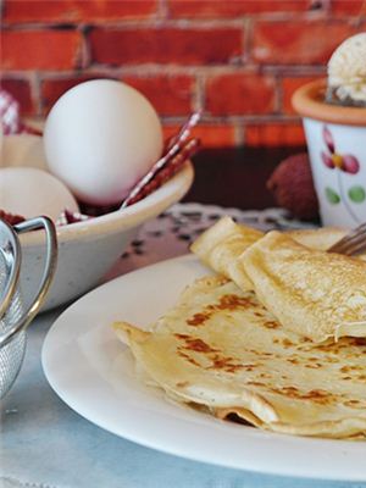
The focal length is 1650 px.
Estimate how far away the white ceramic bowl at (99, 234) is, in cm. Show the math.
Endpoints: (21, 262), (189, 189)
Physical span: about 6.9 cm
Span in the image = sqrt((189 - 21)^2 + (262 - 189)^2) = 183 px
Distance from the camera = focal length * physical span / span in the image = 1650 * 6.9 / 183 = 62.2 cm
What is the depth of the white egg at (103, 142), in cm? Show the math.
Endpoints: (102, 79), (102, 206)
Physical span: about 5.1 cm
Span in the image = 206 - 79 = 127 px
Distance from the camera = focal length * physical span / span in the image = 1650 * 5.1 / 127 = 66.3 cm
